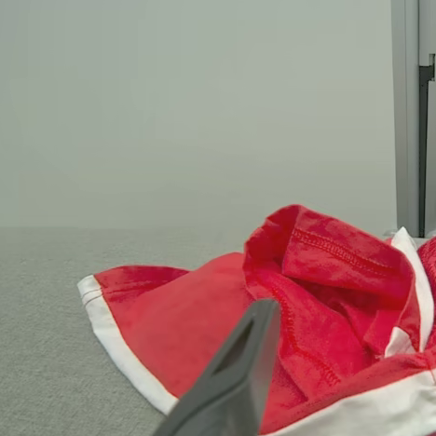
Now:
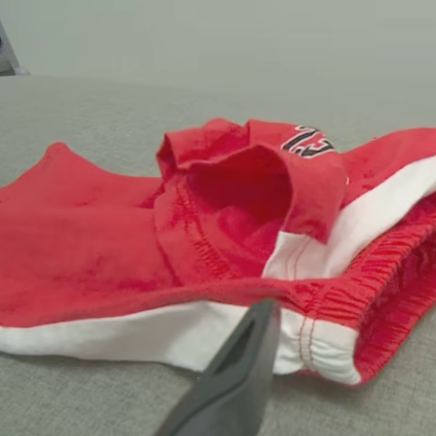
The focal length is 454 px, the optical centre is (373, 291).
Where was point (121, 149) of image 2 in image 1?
[64, 301]
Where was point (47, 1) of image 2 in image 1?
out of view
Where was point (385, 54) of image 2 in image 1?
[303, 176]
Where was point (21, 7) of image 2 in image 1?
out of view
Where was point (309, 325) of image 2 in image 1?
out of view
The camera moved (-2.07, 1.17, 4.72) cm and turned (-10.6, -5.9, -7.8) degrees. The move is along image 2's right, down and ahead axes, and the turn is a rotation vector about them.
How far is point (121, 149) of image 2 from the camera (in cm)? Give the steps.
Same point in image 1: (64, 301)
Lens distortion: too large to triangulate
Estimated depth ~ 31.3 cm
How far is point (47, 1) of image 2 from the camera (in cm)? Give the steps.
Same point in image 1: out of view, so can't triangulate
Estimated depth ~ 78.5 cm
